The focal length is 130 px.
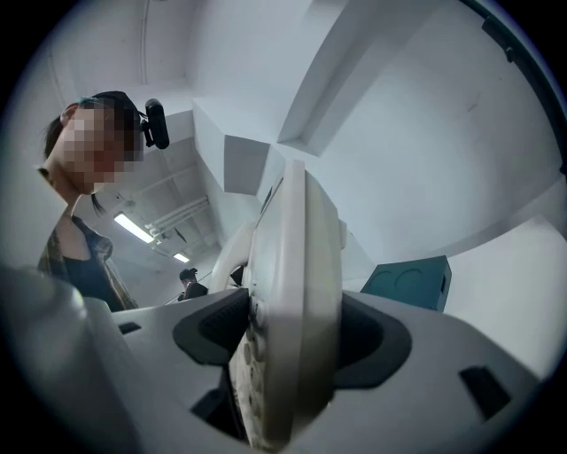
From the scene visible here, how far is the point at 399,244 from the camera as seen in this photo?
0.50m

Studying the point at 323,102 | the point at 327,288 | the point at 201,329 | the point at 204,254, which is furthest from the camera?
the point at 204,254

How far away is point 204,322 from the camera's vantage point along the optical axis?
0.156 feet

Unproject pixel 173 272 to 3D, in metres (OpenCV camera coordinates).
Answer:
(-3.752, 1.632, 3.580)

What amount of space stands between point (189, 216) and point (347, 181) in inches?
108.30

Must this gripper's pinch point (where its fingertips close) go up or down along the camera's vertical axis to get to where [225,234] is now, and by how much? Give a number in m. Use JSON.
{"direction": "down", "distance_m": 0.167}

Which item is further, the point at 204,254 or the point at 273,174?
the point at 204,254

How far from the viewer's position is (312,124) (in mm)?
526

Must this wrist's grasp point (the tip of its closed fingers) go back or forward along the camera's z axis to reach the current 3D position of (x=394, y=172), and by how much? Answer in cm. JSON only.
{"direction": "forward", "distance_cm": 29.2}

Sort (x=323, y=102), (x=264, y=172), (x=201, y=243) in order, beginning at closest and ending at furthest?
(x=323, y=102), (x=264, y=172), (x=201, y=243)

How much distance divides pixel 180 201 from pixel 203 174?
0.89 metres

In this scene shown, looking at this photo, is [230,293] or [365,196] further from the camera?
[365,196]

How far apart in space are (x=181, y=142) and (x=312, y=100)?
1.86 meters

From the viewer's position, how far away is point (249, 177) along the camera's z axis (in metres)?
0.70

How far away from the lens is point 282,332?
53 millimetres

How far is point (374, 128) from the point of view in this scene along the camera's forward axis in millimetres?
370

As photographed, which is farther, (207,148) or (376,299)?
(207,148)

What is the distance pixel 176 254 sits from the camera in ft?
10.64

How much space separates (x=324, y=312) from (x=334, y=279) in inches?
0.78

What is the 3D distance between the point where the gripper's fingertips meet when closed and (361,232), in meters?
0.51

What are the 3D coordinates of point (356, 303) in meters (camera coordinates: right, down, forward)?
(0.039, 0.044, 0.062)

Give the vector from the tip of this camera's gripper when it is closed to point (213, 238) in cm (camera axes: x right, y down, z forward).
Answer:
(-244.0, 46.1, 417.1)

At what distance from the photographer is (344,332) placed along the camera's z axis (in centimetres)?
6.4

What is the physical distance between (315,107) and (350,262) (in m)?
0.69

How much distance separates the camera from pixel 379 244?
553 millimetres

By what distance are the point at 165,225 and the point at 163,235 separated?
496 millimetres

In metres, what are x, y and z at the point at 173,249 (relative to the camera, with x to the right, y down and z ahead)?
(-2.958, 0.677, 2.909)
